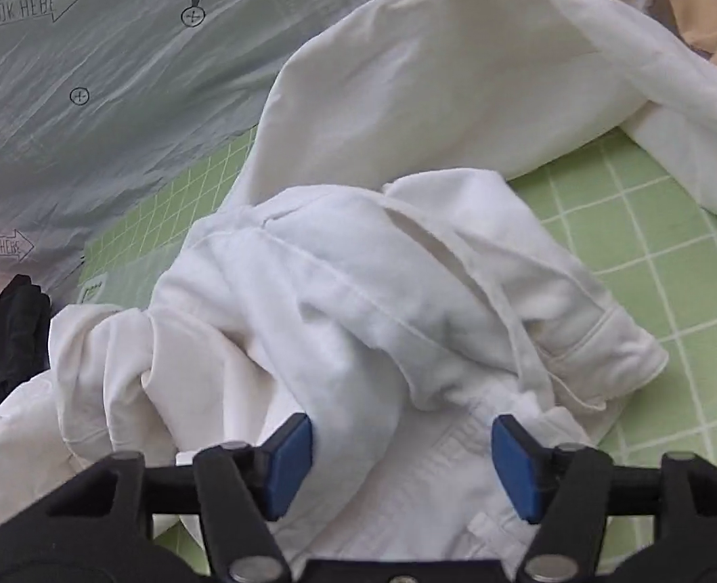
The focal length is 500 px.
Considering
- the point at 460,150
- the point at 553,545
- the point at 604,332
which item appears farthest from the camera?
the point at 460,150

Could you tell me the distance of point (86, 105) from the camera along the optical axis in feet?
1.810

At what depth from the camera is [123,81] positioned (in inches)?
20.95

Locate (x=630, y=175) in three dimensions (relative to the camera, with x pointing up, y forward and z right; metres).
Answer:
(0.069, 0.259, 0.157)

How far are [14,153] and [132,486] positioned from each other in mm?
739

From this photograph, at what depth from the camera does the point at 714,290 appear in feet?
0.658

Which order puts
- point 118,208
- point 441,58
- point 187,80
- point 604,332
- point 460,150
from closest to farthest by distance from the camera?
1. point 604,332
2. point 441,58
3. point 460,150
4. point 187,80
5. point 118,208

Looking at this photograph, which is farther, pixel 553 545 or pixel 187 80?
pixel 187 80

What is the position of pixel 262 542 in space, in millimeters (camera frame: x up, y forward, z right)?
(-34, 62, -14)

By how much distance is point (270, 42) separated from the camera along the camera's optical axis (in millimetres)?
511

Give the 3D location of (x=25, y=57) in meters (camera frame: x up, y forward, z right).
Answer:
(0.285, 0.473, -0.418)

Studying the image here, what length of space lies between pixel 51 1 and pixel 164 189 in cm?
31.7

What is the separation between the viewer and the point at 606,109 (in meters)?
0.243

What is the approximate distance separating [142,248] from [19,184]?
0.281 m

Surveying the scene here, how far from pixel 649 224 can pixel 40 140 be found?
2.364 ft

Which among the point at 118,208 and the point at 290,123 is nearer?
the point at 290,123

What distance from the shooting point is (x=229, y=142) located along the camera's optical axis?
60.7 cm

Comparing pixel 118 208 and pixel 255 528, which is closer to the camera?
pixel 255 528

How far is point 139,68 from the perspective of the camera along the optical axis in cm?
52.0

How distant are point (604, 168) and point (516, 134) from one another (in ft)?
0.197

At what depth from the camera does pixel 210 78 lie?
54.6 cm

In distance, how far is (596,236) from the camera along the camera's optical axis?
255 mm

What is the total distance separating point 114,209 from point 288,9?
42.1cm
